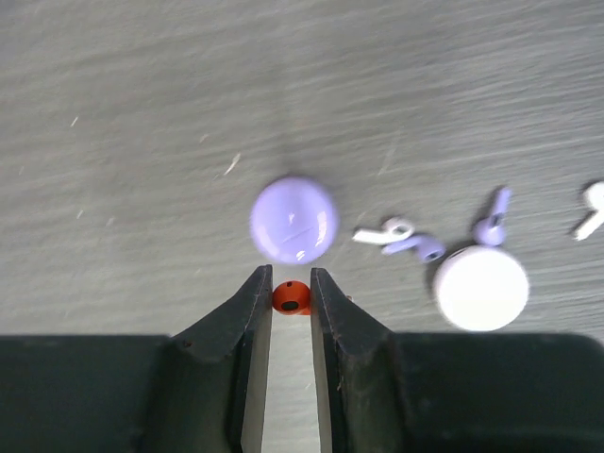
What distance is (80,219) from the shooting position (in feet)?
0.78

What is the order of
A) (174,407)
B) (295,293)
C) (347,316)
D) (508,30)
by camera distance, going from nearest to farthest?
(174,407) → (347,316) → (295,293) → (508,30)

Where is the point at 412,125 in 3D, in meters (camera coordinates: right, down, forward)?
(0.065, -0.058, 0.206)

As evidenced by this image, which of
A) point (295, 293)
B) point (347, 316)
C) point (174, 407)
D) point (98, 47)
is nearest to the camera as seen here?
point (174, 407)

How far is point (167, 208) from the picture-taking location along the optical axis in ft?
0.76

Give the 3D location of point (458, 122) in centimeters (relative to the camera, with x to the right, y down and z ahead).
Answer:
(8.9, -6.0, 20.3)

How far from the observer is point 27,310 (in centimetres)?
25.6

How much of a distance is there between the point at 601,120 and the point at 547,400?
231 millimetres

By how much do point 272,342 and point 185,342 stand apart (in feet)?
0.58

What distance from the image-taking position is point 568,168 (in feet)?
0.67

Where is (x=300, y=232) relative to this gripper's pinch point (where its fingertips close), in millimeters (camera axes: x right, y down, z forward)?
(4, -17, 55)

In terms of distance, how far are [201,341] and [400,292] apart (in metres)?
0.17

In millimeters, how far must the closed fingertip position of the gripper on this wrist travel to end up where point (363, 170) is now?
93

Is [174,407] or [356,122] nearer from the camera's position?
[174,407]

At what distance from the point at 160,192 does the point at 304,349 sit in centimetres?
13.5

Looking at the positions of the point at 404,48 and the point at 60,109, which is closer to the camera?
the point at 404,48

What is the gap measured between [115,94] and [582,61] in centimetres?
25.9

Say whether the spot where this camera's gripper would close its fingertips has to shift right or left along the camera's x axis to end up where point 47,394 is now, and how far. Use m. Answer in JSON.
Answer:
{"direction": "left", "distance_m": 0.018}

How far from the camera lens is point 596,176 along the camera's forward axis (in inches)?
7.95

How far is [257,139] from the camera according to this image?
0.22 metres

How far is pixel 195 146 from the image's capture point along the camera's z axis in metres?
0.22

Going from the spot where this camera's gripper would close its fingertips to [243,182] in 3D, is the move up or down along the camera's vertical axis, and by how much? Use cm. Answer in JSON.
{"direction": "up", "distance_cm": 4.7}

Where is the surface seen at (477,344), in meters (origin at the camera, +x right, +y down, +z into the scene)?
(0.016, 0.010, 0.033)

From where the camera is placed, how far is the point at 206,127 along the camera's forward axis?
0.22 metres

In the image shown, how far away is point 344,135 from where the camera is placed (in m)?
0.21

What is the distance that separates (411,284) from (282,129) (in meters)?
0.12

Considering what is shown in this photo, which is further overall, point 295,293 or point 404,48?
point 404,48
